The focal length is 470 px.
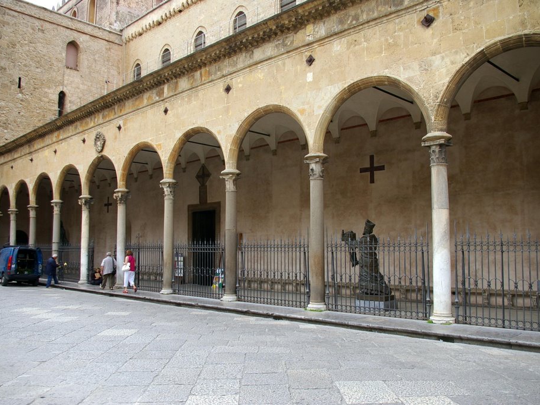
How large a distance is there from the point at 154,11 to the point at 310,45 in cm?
1587

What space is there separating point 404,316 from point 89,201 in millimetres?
13193

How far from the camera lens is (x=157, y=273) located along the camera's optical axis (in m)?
15.4

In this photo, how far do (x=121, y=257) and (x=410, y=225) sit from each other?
930 centimetres

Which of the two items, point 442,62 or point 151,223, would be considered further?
point 151,223

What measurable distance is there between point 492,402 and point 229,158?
8798mm

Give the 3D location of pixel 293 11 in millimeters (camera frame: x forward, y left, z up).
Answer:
(10601, -529, 4322)

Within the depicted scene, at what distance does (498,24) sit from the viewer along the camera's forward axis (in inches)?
313

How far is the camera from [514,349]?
685 cm

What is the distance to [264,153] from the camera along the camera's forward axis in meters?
16.5

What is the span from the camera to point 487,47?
8.04 metres

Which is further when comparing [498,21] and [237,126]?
[237,126]

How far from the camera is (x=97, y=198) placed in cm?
2483

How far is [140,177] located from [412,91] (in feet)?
51.1

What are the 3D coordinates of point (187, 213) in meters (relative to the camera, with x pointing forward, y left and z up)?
(19.21, 3.38, -0.46)

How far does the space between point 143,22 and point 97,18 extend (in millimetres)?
6741

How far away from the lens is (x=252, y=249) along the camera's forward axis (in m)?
15.9

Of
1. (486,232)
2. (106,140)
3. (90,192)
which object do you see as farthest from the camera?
(90,192)

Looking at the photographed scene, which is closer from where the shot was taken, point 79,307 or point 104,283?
point 79,307

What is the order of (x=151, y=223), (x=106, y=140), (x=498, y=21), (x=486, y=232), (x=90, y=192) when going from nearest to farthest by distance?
(x=498, y=21) < (x=486, y=232) < (x=106, y=140) < (x=151, y=223) < (x=90, y=192)

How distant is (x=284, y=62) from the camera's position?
11.1 m

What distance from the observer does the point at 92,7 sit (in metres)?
30.6

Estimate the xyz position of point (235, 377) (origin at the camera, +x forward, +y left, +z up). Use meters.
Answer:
(5.33, 0.40, -1.99)
